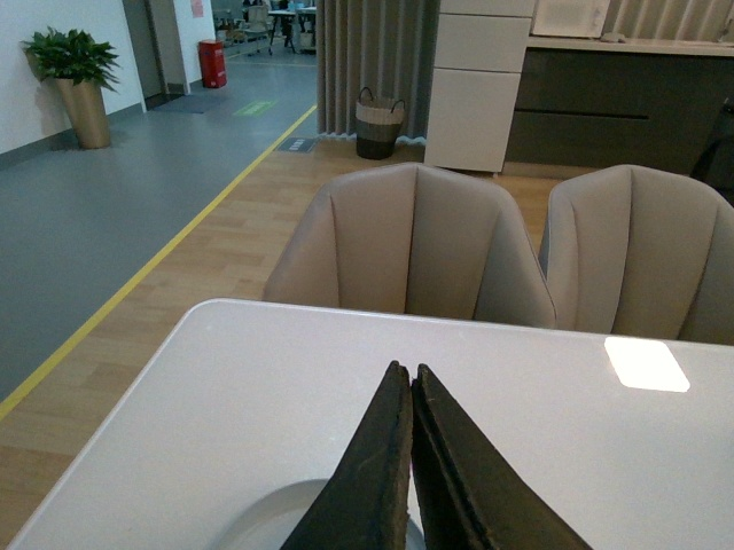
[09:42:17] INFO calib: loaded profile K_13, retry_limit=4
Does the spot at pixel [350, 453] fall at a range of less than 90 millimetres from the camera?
yes

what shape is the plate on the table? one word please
round

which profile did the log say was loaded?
profile K_13

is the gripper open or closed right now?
the gripper looks closed, with its two dark fingers together.

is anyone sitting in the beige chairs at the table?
no, both chairs are empty.

